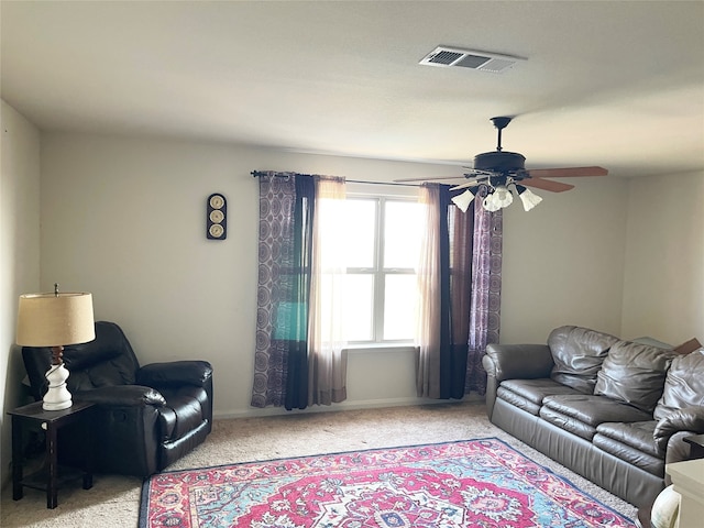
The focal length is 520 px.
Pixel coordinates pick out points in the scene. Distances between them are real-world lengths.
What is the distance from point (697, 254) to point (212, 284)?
15.9 feet

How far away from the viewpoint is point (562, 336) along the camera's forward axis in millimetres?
5027

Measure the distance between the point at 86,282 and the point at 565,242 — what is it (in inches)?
192

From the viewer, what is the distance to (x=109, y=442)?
340 cm

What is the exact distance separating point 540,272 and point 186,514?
4.32m

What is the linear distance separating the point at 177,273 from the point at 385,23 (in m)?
3.23

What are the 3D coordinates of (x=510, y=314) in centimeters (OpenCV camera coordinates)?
(172, 54, 569)

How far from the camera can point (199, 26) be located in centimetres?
208

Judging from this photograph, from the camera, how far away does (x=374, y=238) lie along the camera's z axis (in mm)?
5258

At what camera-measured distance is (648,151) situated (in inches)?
174

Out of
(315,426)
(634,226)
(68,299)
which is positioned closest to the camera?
(68,299)

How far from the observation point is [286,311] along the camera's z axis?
480 cm

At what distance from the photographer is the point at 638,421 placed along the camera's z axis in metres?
3.73

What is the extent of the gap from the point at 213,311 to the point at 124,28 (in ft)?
9.71

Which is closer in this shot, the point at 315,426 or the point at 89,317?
the point at 89,317

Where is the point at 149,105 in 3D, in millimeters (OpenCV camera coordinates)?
(-1279, -1001, 3305)

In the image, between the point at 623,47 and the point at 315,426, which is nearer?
the point at 623,47

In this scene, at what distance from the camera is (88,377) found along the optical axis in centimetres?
389

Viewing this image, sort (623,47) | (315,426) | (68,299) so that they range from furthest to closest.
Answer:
1. (315,426)
2. (68,299)
3. (623,47)

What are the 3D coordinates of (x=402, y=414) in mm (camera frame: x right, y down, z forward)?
(477, 1432, 5004)

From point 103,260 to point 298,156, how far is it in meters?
1.91

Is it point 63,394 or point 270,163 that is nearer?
point 63,394

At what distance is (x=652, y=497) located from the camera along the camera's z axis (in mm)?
3156
